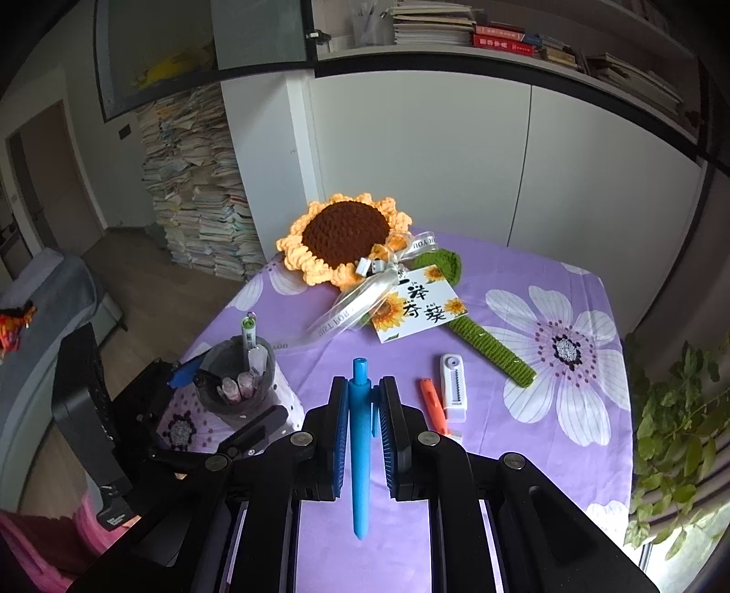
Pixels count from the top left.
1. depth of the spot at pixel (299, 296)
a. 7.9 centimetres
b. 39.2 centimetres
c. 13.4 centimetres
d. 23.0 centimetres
b
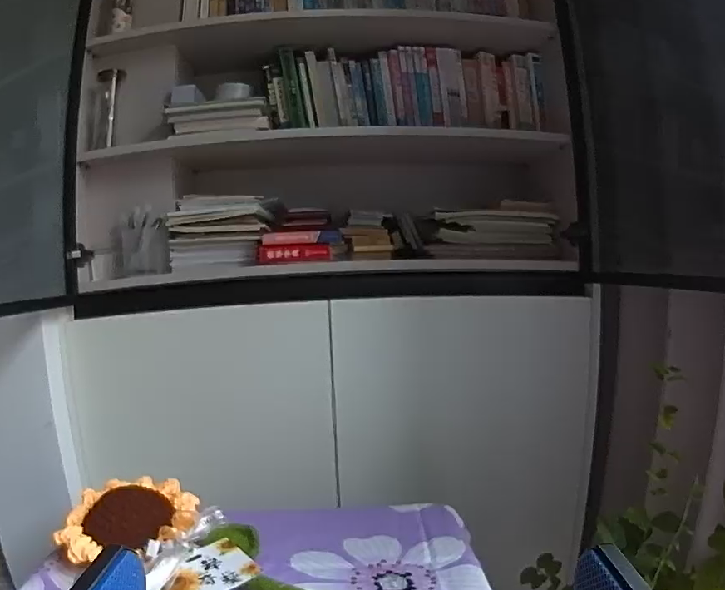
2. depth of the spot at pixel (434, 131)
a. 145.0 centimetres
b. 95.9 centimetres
b
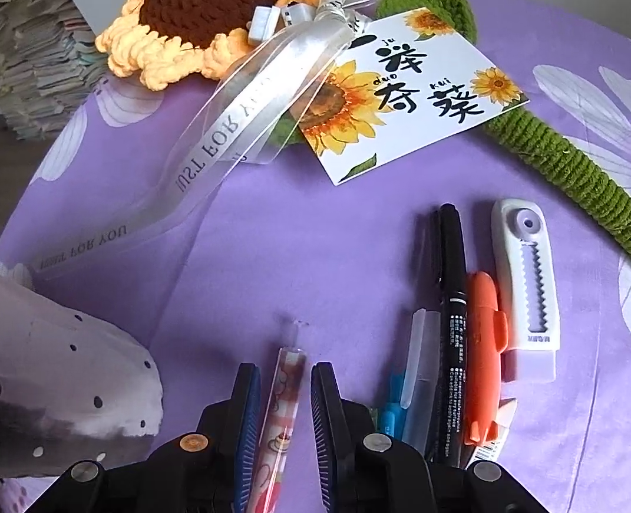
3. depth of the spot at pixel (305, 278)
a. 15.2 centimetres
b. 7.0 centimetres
a
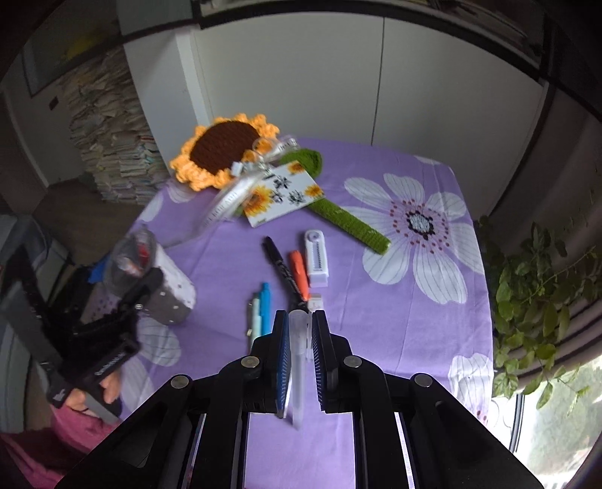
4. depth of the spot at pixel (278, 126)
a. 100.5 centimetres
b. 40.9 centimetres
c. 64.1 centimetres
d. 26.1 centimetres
c
